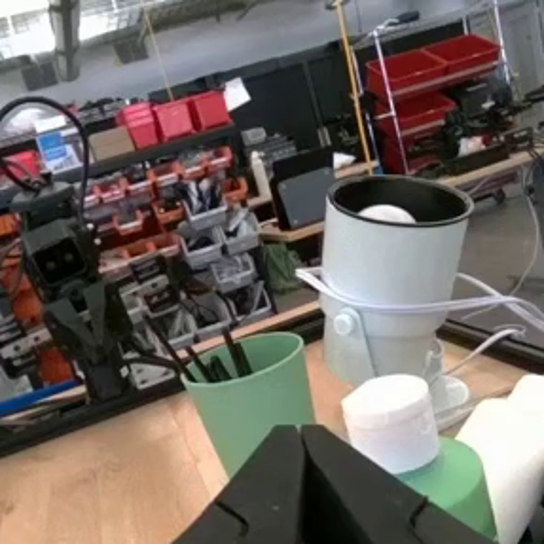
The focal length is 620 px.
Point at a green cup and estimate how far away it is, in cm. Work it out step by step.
Position in the image: (260, 400)
Opposite edges: (203, 421), (305, 370)
Apparent size = √((305 - 203)² + (421 - 370)²) = 114 px
True size ≈ 7.4 cm
Depth = focal length × true size / apparent size = 620 × 7.4 / 114 = 40.2 cm
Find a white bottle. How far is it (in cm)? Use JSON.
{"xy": [508, 429], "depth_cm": 30.2}
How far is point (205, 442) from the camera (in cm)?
60.5
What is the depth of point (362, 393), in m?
0.195
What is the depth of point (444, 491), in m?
0.186
